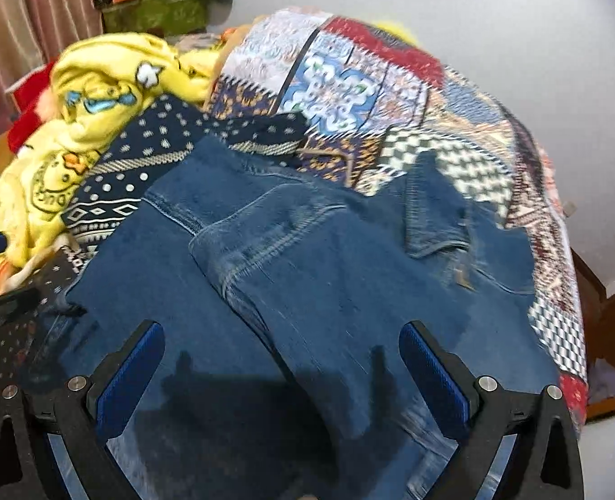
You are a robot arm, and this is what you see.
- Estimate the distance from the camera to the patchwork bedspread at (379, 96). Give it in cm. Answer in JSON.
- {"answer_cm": 38.8}
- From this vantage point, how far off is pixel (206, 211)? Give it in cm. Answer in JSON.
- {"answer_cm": 20.0}
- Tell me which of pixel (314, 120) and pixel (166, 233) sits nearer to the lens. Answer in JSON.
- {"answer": "pixel (166, 233)"}
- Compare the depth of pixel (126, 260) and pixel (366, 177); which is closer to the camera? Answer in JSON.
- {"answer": "pixel (126, 260)"}
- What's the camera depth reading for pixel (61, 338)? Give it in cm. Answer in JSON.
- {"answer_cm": 15.0}
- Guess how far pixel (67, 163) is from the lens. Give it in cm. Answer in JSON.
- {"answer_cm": 23.5}
